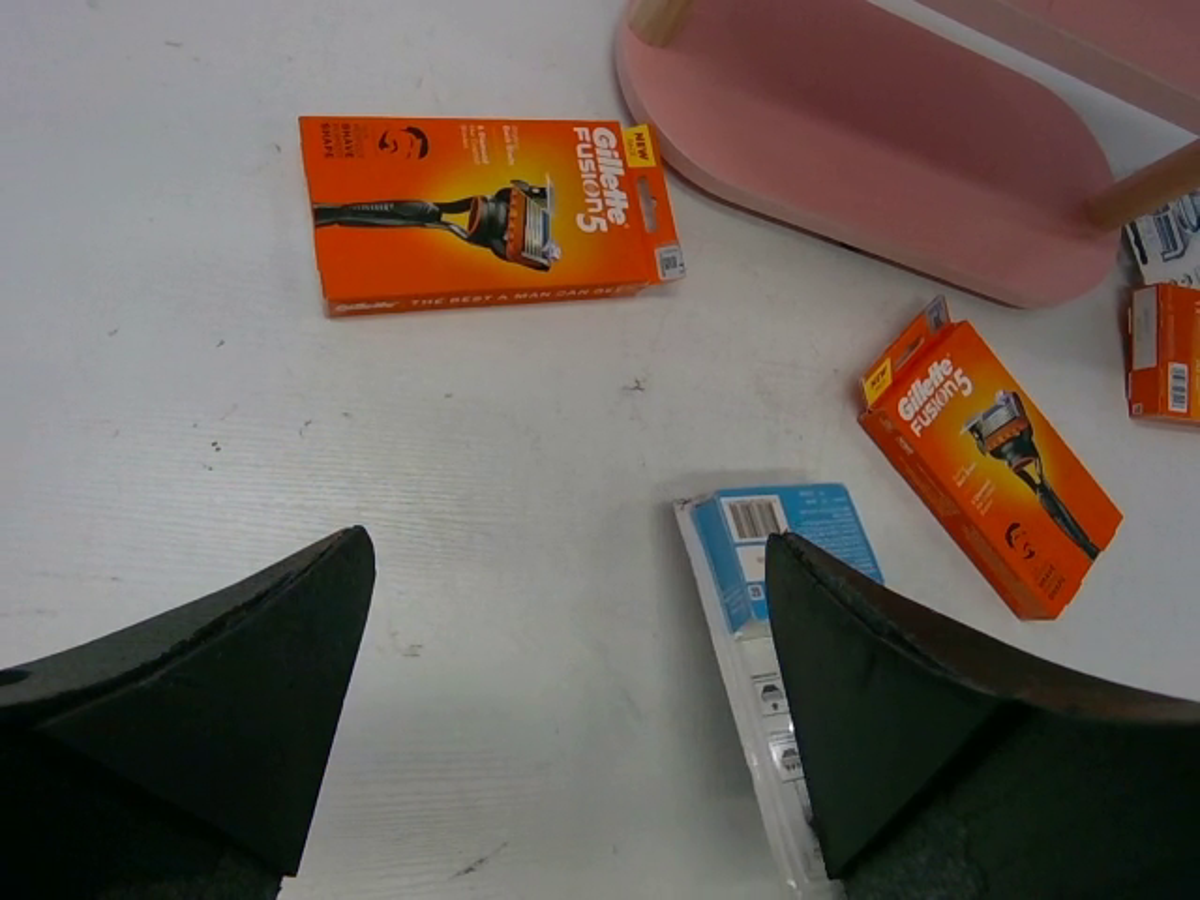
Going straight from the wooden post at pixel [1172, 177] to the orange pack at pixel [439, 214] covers 47.4 centimeters.
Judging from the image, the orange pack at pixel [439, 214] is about 19.5 centimeters long.
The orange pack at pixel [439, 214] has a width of 10.1 centimeters.
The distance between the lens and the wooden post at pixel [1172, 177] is 47.9 centimeters.
